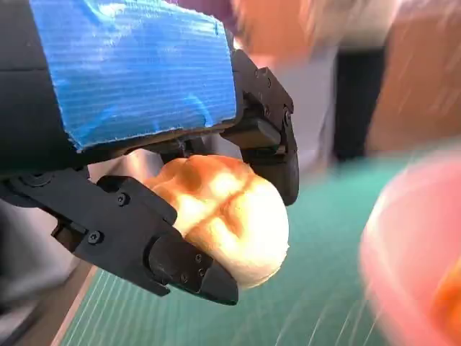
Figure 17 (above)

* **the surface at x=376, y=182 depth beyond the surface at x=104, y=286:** 71 millimeters
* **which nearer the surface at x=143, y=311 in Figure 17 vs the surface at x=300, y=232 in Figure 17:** the surface at x=143, y=311 in Figure 17
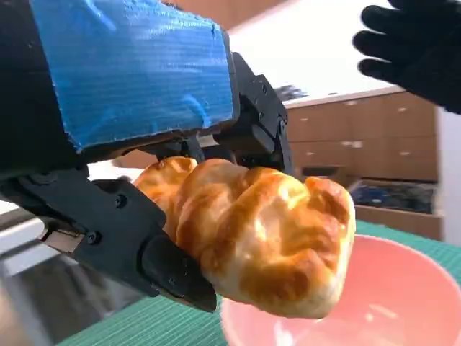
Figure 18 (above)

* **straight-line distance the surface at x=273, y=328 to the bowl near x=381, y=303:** 117 millimeters
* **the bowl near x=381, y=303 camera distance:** 295 millimeters
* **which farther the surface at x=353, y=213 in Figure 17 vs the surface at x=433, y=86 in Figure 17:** the surface at x=433, y=86 in Figure 17
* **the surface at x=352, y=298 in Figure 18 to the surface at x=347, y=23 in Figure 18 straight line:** 1932 millimeters
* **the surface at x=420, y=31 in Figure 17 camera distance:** 1830 millimeters
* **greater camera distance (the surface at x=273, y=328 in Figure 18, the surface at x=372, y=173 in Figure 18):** the surface at x=372, y=173 in Figure 18
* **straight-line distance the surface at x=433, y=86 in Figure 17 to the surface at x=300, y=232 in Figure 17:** 2001 millimeters
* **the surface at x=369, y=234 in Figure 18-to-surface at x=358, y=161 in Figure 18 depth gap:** 1443 millimeters
